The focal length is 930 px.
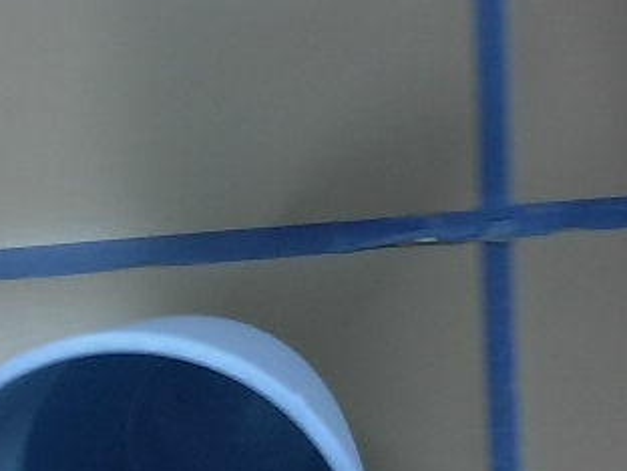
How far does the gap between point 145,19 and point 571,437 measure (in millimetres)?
187

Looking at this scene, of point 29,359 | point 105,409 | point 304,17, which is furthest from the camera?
point 304,17

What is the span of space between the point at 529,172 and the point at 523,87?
2.6 centimetres

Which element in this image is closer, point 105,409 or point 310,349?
point 105,409

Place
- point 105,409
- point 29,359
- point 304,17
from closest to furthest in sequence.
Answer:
1. point 29,359
2. point 105,409
3. point 304,17

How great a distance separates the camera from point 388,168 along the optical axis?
0.292m

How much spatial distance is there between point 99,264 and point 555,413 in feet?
0.495

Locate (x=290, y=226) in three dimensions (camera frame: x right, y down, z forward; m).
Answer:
(-0.007, -0.003, 0.292)

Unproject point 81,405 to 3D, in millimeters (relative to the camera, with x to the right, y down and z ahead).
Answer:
(-56, 41, 224)

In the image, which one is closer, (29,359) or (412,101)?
(29,359)

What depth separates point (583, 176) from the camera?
29.2cm

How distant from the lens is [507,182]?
0.292 m

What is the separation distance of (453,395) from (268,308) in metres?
0.064

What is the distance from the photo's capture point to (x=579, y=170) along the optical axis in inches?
11.49

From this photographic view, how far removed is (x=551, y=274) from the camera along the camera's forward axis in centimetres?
29.3

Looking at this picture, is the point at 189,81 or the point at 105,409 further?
the point at 189,81

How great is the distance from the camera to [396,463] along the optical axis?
0.296 metres

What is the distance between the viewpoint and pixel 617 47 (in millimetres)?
290

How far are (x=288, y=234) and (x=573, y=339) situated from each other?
0.312 ft

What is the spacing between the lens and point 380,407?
11.63 inches

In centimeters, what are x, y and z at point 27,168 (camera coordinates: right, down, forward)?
(-9.0, -2.1, 29.2)

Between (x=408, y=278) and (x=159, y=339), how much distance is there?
0.143 m

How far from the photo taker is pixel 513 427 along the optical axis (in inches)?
11.63
